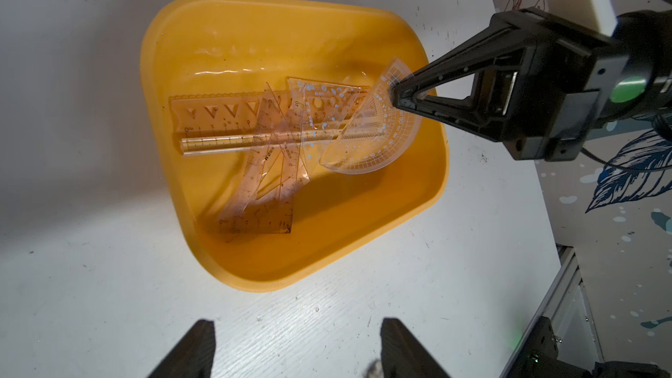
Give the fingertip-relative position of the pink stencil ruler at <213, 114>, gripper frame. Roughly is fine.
left: 66 mm, then up: 42 mm, then forward: 139 mm
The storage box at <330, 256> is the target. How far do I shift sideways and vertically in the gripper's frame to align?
right: 20 mm, then down: 29 mm
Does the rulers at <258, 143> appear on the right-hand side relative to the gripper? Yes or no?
no
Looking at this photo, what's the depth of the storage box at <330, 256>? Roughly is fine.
170 mm
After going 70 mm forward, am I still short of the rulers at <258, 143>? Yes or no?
yes
